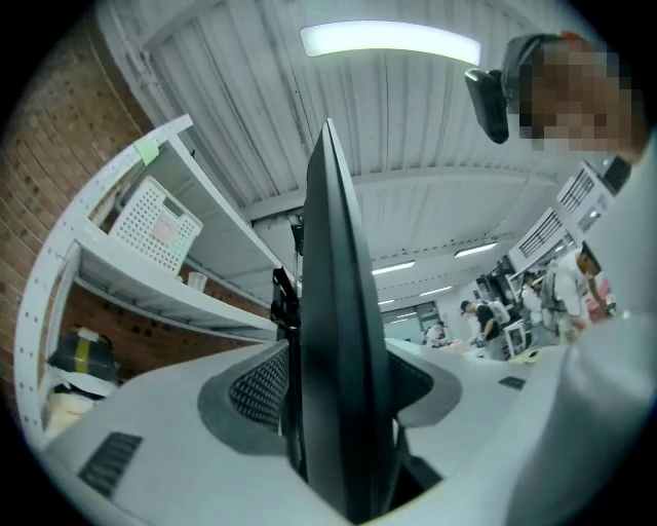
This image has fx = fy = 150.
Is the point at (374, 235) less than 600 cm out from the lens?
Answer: Yes.
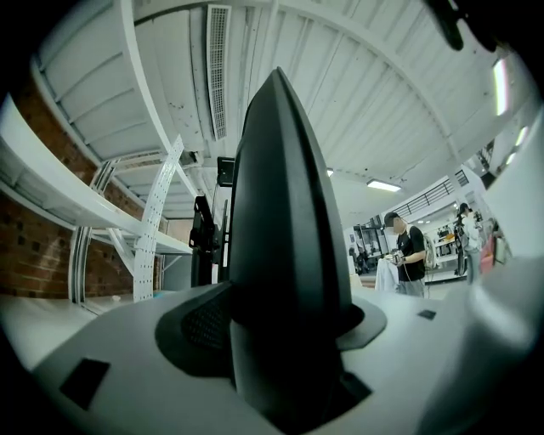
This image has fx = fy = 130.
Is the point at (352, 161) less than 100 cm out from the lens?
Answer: No.
